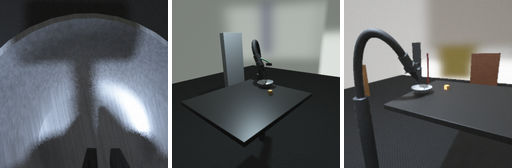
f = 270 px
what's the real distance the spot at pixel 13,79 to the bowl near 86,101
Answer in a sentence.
The bowl near 86,101 lies at a distance from the spot at pixel 13,79 of about 5.5 centimetres.

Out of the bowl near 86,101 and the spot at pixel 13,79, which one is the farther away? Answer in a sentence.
Of the bowl near 86,101 and the spot at pixel 13,79, the more remote from the camera is the bowl near 86,101.

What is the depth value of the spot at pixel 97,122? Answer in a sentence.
The distance from the camera to the spot at pixel 97,122 comes out to 19.1 centimetres.

